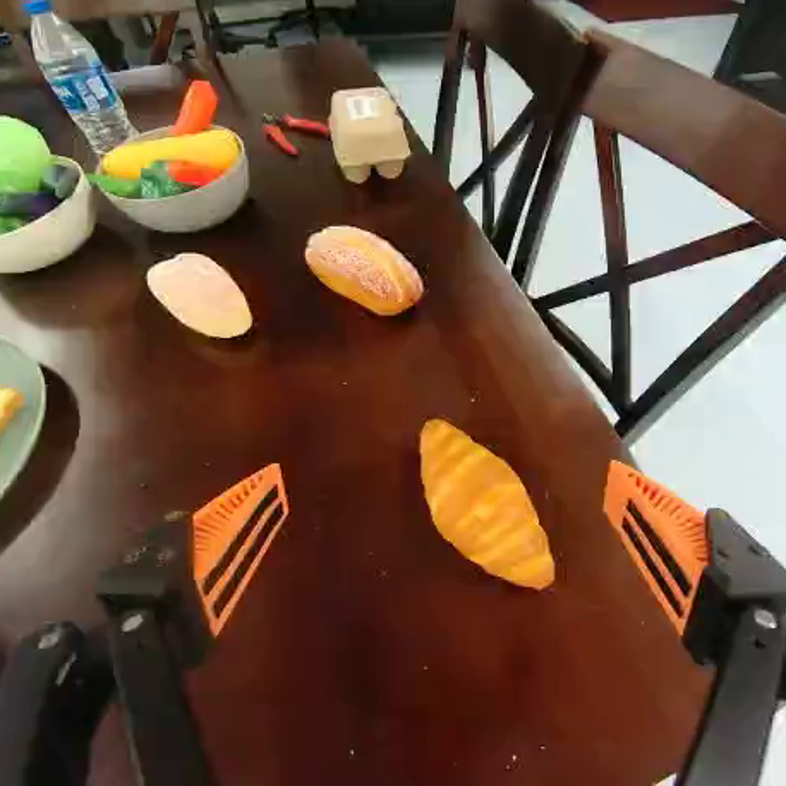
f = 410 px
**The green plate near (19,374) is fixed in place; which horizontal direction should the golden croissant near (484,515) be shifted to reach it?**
left

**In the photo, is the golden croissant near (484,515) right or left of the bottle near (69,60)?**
right

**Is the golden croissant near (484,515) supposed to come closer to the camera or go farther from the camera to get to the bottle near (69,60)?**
farther

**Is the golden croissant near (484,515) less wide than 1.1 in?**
no

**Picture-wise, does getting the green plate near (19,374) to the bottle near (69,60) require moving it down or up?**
up

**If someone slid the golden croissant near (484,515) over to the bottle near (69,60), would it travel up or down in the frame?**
up

